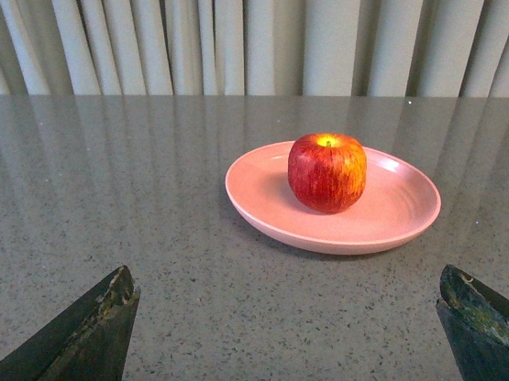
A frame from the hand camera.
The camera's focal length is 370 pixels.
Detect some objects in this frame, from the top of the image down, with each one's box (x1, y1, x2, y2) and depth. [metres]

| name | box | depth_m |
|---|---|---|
| red apple | [288, 133, 367, 213] | 0.296 |
| pink plate | [226, 141, 441, 255] | 0.342 |

